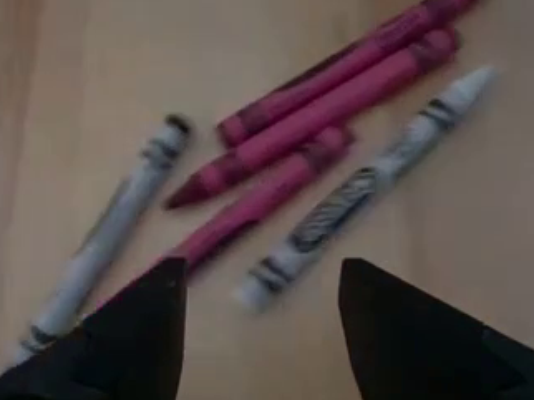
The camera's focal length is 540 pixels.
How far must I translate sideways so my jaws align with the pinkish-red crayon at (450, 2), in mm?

54 to the right

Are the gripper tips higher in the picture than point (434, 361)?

yes

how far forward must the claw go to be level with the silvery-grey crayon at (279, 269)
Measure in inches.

1.0

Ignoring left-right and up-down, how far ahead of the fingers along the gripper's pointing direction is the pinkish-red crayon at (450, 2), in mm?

63

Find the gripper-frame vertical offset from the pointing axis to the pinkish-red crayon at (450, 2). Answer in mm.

54 up

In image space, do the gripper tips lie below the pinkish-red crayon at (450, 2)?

yes

